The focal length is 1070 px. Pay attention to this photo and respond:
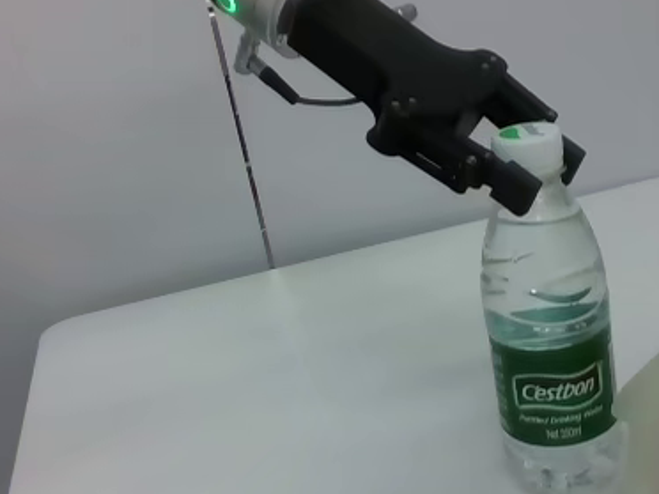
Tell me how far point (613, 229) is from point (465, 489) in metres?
0.378

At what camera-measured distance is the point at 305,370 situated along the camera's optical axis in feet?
2.410

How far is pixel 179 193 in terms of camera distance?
0.908 metres

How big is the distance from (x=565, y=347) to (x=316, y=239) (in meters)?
0.467

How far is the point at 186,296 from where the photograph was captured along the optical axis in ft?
2.978

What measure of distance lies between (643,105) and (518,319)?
0.516 m

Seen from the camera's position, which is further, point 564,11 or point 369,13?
point 564,11

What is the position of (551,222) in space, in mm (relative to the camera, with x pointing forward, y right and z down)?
(488, 102, -12)

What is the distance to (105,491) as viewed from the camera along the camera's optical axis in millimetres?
639

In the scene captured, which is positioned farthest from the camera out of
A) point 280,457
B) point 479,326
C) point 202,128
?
point 202,128

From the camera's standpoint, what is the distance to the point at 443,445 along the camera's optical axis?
611mm

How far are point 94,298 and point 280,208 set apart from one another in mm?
173

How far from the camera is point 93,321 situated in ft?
2.936

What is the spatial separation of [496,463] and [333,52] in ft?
0.790

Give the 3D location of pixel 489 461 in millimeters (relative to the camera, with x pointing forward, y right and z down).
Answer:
(586, 89, 119)

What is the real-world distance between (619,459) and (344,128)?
460 mm

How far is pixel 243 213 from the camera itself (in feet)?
3.025

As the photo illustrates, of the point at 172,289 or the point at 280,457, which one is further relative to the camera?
the point at 172,289

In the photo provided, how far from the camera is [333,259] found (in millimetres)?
924

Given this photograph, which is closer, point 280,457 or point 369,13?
point 369,13

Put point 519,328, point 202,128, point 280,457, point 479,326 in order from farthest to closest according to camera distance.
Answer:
1. point 202,128
2. point 479,326
3. point 280,457
4. point 519,328

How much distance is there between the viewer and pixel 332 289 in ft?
2.826

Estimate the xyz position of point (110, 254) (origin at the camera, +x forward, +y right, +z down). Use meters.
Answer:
(0.913, -0.182, 0.006)
